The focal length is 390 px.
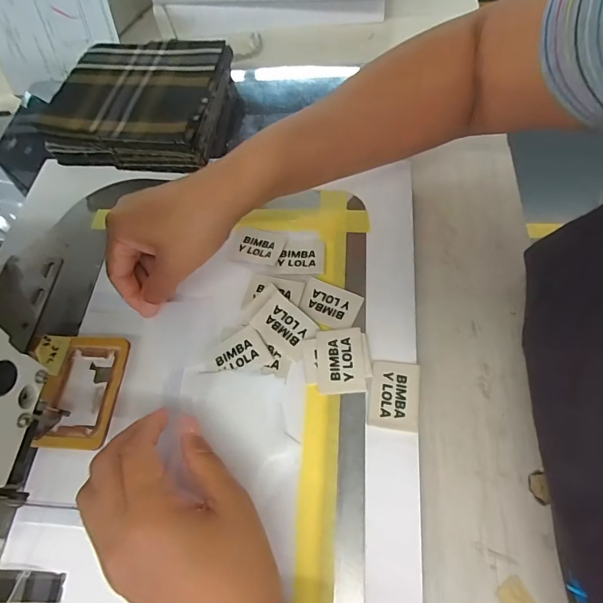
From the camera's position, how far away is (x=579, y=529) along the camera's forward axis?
18.7 cm

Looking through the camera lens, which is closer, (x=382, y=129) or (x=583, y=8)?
(x=583, y=8)

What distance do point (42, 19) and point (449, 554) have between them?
2.256 ft

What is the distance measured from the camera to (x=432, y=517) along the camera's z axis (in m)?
0.256

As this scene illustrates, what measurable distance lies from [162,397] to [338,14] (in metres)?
0.508

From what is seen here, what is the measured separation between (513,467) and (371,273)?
17.3cm

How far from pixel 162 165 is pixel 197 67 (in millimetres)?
113

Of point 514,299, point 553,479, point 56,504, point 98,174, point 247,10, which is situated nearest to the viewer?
point 553,479

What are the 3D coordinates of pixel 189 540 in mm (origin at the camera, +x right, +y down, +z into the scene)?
(-55, 118, 190)

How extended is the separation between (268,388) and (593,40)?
0.953ft

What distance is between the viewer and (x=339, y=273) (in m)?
0.324

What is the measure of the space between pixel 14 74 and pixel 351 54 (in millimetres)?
439

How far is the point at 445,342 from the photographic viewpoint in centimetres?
31.1

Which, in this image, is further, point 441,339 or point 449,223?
point 449,223

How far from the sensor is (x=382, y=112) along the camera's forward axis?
28.1 cm

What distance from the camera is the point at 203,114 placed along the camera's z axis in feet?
1.246

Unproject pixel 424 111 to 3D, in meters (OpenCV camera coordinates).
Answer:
(0.093, -0.144, 0.292)

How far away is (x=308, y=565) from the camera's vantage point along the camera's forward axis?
238 mm

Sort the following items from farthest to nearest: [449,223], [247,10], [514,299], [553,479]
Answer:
[247,10], [449,223], [514,299], [553,479]

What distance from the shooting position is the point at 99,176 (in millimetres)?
412

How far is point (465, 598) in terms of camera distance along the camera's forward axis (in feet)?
0.777

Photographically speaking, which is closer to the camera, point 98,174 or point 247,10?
point 98,174

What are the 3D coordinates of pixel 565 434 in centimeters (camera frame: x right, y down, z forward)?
(14.0, 7.0, 20.4)
